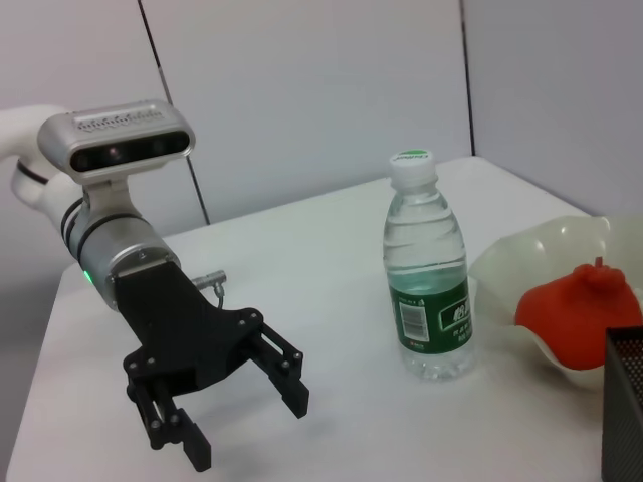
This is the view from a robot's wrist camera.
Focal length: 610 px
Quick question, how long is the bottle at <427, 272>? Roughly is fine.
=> 7 inches
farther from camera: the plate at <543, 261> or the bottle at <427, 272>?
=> the plate
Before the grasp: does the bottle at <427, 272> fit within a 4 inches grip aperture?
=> yes
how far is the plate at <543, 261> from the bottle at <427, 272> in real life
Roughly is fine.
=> 7 inches
